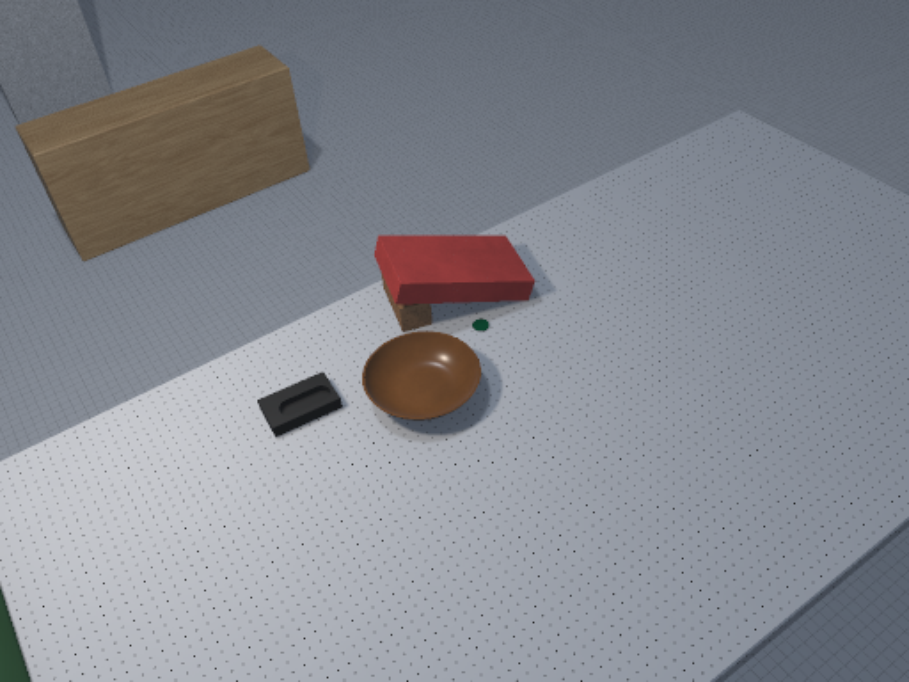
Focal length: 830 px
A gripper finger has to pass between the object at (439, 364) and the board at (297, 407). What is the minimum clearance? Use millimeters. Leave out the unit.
32
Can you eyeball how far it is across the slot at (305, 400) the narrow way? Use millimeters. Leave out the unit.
26
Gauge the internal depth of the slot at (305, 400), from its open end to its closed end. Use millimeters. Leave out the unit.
9
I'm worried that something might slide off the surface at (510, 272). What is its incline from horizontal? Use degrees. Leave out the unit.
17
